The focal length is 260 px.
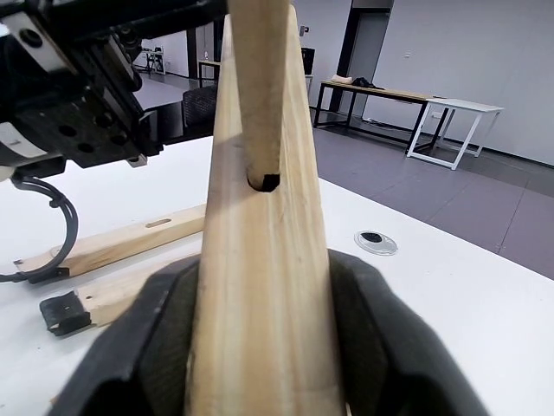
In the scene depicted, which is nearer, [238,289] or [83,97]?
[238,289]

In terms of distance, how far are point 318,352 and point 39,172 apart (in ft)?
0.600

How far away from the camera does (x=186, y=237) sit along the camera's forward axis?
33.3 centimetres

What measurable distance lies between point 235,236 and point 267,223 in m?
0.012

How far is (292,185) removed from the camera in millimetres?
96

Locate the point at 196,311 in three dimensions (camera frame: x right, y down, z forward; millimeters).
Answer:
(-22, 24, 76)

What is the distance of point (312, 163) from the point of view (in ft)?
0.345

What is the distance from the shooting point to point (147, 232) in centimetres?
30.0

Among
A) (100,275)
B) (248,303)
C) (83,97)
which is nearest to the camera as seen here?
(248,303)

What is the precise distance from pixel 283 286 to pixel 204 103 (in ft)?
0.418

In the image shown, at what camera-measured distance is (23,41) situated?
0.096 meters

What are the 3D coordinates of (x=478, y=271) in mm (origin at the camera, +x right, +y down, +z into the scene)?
(267, 57, 342)

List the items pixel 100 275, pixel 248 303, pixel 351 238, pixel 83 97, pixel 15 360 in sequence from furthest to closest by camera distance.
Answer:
pixel 351 238, pixel 100 275, pixel 15 360, pixel 83 97, pixel 248 303

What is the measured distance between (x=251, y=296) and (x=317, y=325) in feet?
0.067

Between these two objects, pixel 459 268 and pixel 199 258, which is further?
pixel 459 268

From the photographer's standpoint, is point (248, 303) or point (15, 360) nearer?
point (248, 303)

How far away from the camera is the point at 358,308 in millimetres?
65

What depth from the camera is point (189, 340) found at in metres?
0.073

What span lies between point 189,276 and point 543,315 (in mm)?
402

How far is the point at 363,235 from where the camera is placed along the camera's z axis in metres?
0.386

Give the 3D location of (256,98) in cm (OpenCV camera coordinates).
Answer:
(-0.4, -3.2, 6.6)

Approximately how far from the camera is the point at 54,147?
133 mm
